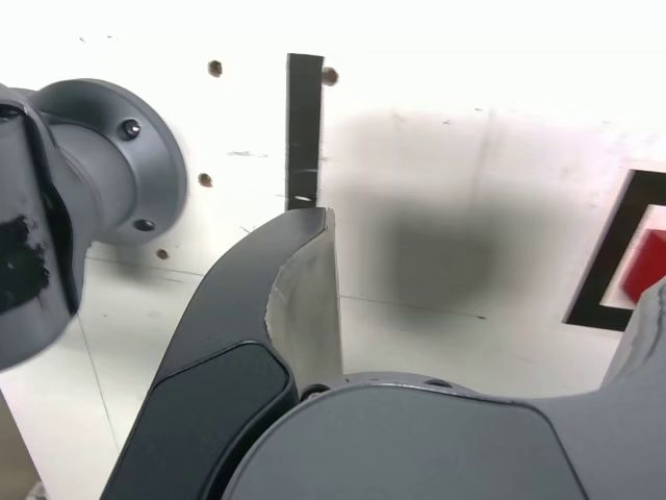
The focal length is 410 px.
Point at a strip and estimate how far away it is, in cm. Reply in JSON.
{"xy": [304, 125], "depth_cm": 23.1}
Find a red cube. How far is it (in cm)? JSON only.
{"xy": [646, 267], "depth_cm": 24.2}
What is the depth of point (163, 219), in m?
0.26
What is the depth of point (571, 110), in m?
0.21
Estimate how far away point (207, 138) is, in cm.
24.3
